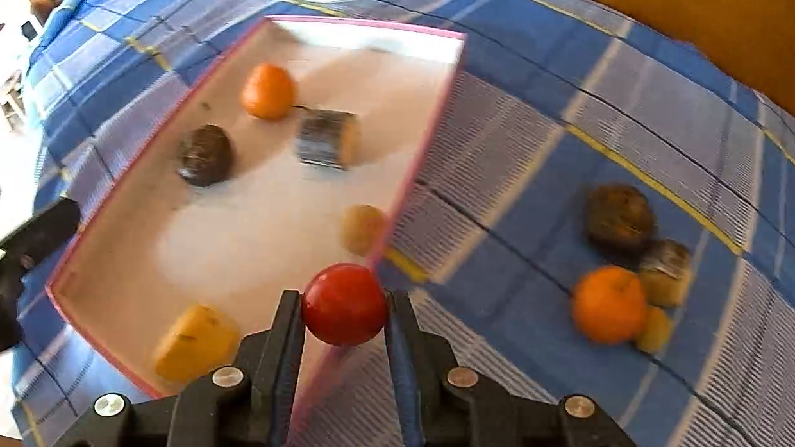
1. Can you estimate how wide the red fruit actually is (centimeters)?
2.5cm
2. Which is nearer in depth, the red fruit or the large orange located at (610,308)?
the red fruit
3. What's the distance to the tray from the camera position (centimeters)?
24.1cm
